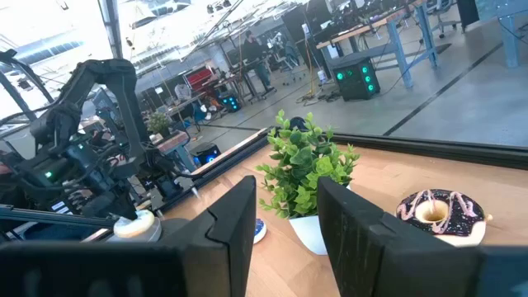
Prompt: closer to the fingers: the cream donut at x=440, y=211 or the potted plant at x=308, y=156
Tell me briefly.
Response: The potted plant is nearest.

